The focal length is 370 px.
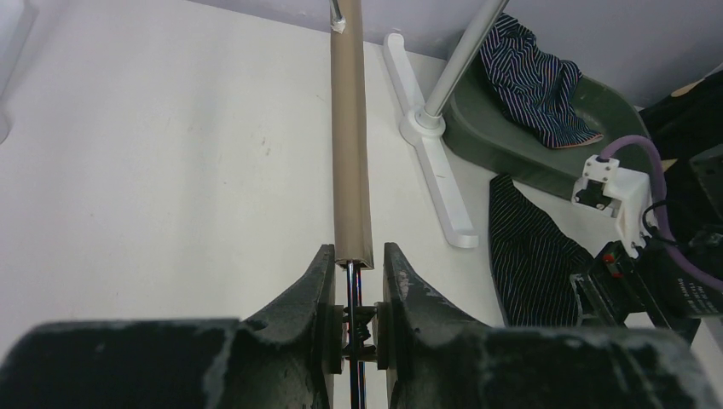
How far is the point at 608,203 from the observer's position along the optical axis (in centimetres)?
30.1

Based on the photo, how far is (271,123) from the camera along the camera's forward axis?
0.44 metres

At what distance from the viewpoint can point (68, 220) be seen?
319mm

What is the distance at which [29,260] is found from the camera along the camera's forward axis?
0.29m

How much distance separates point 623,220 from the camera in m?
0.29

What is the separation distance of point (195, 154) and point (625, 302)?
424mm

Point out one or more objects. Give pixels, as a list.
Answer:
- hanger (350, 129)

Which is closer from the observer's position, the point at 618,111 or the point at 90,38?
the point at 90,38

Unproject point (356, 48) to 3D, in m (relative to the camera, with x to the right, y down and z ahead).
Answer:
(-0.004, -0.059, 0.139)

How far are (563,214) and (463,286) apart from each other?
219 millimetres

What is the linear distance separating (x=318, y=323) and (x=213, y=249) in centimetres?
30.1

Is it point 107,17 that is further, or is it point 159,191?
point 107,17

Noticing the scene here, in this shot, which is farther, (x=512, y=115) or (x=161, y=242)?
(x=512, y=115)

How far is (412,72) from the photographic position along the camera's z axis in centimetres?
54.9

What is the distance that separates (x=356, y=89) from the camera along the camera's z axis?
0.13 meters

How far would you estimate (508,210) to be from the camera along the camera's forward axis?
48.0 cm

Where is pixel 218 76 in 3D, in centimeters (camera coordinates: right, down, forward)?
(-18.6, -16.2, 45.8)

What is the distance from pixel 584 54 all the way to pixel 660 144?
206mm
